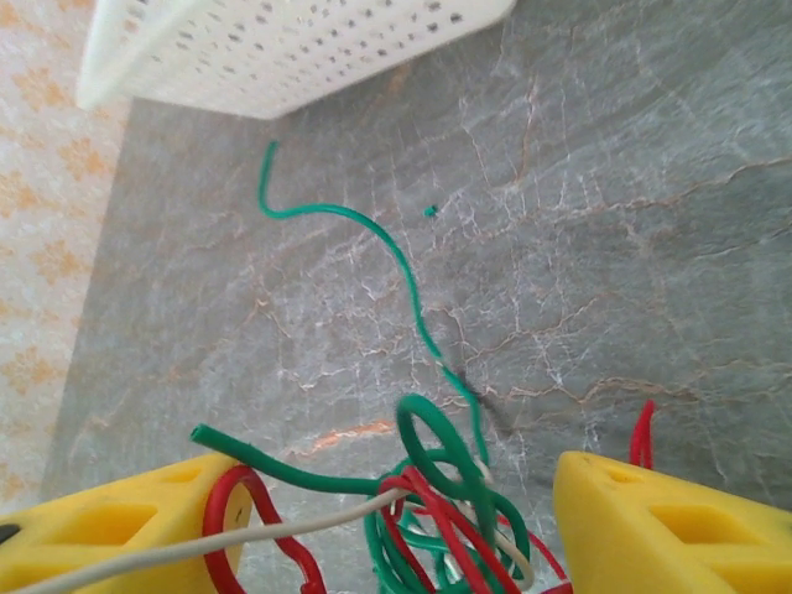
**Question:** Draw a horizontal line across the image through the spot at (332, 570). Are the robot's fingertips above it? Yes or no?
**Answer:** Yes.

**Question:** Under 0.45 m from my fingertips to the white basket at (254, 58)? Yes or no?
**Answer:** Yes.

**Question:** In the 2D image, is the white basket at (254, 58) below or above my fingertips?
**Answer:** Above.

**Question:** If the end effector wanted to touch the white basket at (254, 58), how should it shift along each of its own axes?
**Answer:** Left by 0.066 m, up by 0.073 m and forward by 0.170 m.

